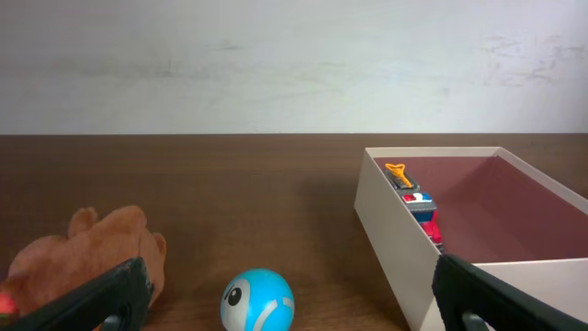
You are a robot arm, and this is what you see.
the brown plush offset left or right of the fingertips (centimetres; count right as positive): -17.5
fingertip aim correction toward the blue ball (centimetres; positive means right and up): (-2.6, -11.1)
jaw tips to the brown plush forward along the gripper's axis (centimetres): 9.7
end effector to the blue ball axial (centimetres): 8.4
